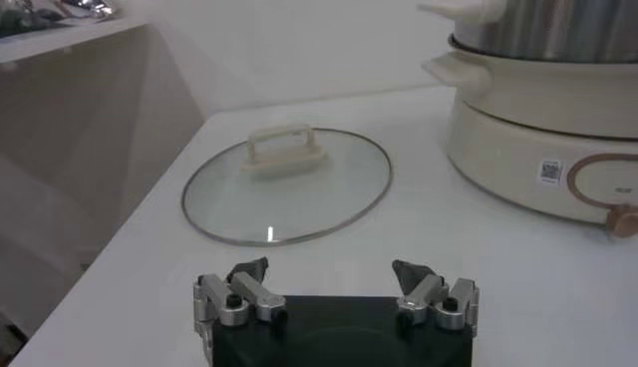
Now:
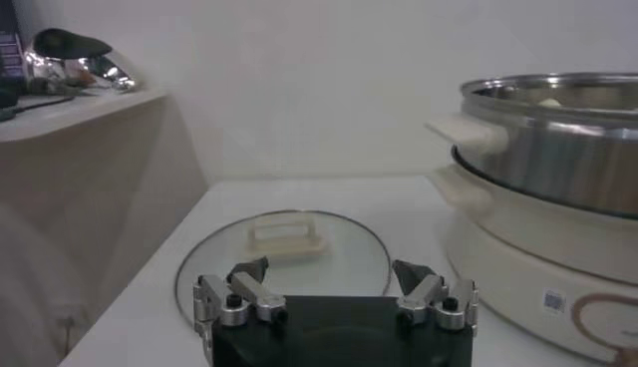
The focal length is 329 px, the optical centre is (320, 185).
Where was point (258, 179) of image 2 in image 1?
[254, 107]
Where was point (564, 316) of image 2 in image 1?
[560, 184]
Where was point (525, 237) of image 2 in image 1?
[524, 110]
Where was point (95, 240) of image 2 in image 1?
[102, 186]
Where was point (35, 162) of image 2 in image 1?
[26, 110]
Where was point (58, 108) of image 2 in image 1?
[33, 35]
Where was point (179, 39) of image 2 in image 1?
out of view
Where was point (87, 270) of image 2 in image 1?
[100, 216]
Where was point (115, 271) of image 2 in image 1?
[126, 214]
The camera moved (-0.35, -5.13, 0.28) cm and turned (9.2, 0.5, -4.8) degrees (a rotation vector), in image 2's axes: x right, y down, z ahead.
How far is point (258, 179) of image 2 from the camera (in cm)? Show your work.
In image 1: (254, 107)
Lens distortion: small
Without the rotation = (254, 107) rotated by (-9.2, -0.5, 4.8) degrees = (257, 156)
Parallax in y = 156 - 179 = -23 px
Pixels from centre = 156 - 185 = -29 px
Depth = (focal length * move down - pixels from centre * move ahead) / parallax = (329 * (-5.13) - (-29) * 0.28) / (-23) = (-1687.77 - (-8.12)) / (-23) = -1679.65 / (-23) = 73.0 cm
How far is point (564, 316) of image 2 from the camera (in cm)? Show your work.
In image 1: (560, 184)
Lens distortion: small
Without the rotation = (560, 184) rotated by (-9.2, -0.5, 4.8) degrees = (557, 257)
Parallax in y = 257 - 316 = -59 px
Pixels from centre = 257 - 185 = 72 px
Depth = (focal length * move down - pixels from centre * move ahead) / parallax = (329 * (-5.13) - 72 * 0.28) / (-59) = (-1687.77 - 20.16) / (-59) = -1707.93 / (-59) = 28.9 cm
